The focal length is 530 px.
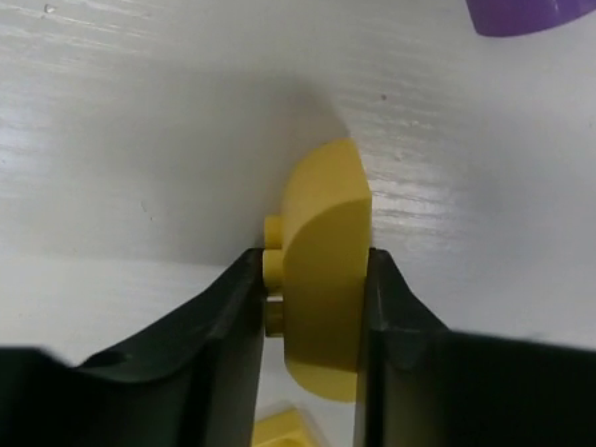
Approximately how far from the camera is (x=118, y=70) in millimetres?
120

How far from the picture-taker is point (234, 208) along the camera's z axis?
0.142 metres

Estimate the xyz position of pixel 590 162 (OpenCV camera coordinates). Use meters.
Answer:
(0.086, -0.018, 0.150)

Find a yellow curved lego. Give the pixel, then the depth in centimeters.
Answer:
(326, 202), 11.3 centimeters

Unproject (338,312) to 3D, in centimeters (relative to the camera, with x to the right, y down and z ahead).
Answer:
(0.9, 2.1, 12.4)

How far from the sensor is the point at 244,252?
14.0 cm

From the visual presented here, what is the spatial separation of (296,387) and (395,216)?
7.2 cm

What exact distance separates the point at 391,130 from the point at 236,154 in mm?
41

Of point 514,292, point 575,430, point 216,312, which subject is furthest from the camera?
point 514,292

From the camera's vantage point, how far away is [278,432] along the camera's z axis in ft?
0.605

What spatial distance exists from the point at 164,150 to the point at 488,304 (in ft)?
0.380

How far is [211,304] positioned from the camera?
10.9cm

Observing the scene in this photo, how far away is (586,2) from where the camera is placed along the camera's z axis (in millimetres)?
106

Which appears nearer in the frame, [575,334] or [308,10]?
[308,10]

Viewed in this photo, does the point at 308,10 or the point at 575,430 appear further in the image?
the point at 308,10

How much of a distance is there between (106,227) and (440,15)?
0.329 ft

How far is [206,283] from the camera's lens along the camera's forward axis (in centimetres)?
11.7

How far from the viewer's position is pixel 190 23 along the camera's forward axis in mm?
116
